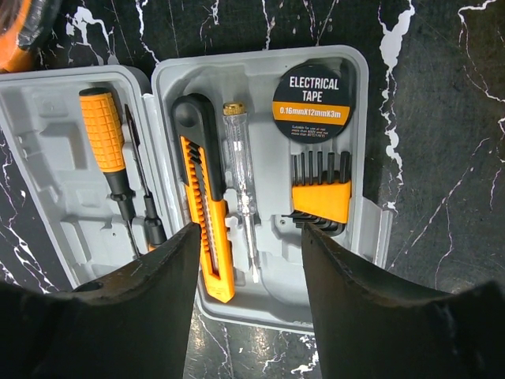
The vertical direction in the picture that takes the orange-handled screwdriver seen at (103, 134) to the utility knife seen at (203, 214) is down.
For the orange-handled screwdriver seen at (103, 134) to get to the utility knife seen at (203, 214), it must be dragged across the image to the right.
